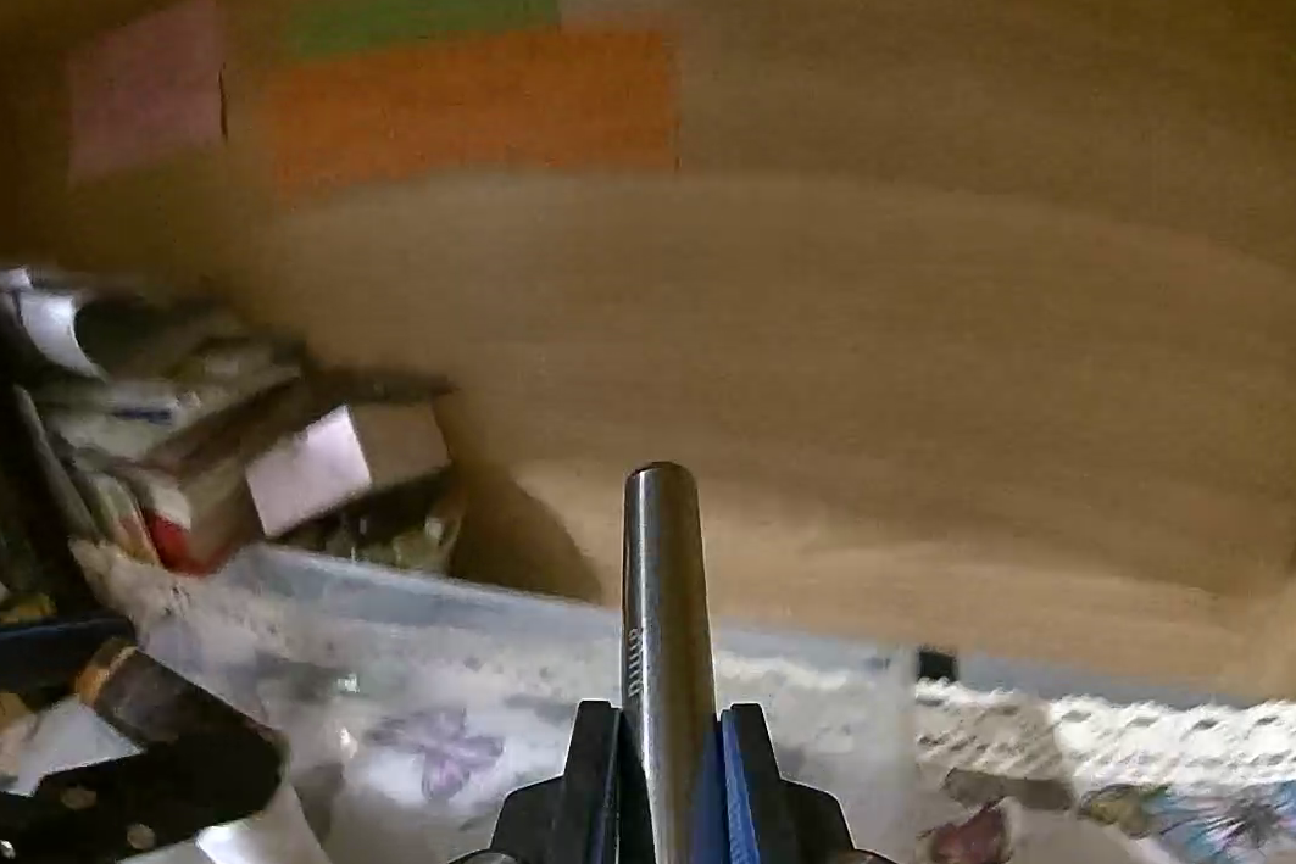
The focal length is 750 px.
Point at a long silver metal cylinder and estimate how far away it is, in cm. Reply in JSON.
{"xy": [665, 592], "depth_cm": 13.3}
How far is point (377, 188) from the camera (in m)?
0.298
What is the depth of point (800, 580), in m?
0.356
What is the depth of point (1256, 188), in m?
0.201
